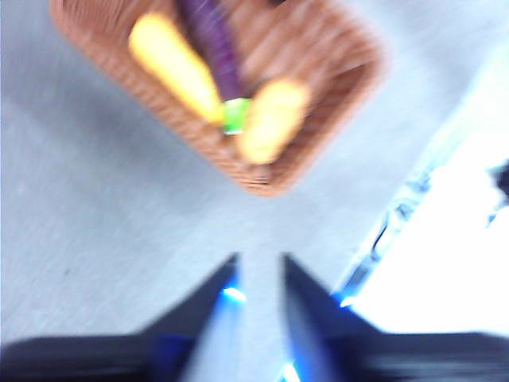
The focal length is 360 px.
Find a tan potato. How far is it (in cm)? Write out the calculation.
Location: (276, 114)
Edge pixels: (254, 163), (291, 80)
Span in pixels = √((291 − 254)² + (163 − 80)²) = 91 px
Real span ≈ 9.9 cm
Distance = focal length × real span / span in pixels = 360 × 9.9 / 91 = 39.2 cm
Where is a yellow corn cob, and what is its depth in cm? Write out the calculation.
Location: (157, 45)
Edge pixels: (137, 22), (224, 116)
Span in pixels = √((224 − 137)² + (116 − 22)²) = 128 px
Real span ≈ 13.4 cm
Distance = focal length × real span / span in pixels = 360 × 13.4 / 128 = 37.7 cm
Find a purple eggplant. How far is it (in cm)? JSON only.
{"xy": [202, 15], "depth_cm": 39.0}
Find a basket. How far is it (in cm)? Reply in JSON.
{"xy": [308, 40], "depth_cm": 42.8}
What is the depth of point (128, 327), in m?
0.390
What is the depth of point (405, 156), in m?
0.472
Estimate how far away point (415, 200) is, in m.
0.463
